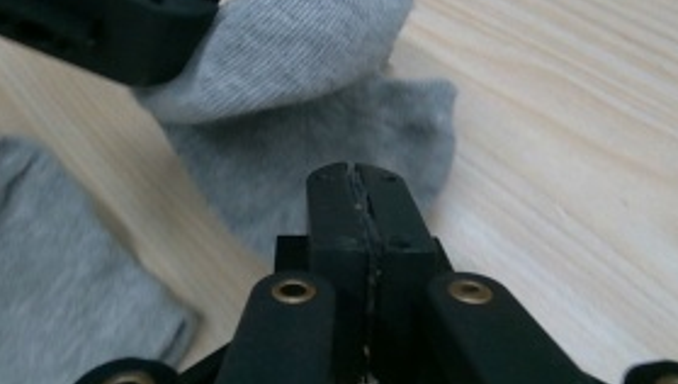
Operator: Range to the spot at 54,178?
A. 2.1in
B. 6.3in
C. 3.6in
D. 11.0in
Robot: B
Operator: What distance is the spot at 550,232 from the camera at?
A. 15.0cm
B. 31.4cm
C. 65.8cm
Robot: A
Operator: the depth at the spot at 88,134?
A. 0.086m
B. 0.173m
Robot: B
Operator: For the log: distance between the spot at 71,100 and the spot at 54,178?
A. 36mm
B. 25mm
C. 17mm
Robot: A
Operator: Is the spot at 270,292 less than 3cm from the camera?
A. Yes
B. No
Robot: B
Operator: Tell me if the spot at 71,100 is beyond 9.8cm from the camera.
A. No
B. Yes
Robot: B
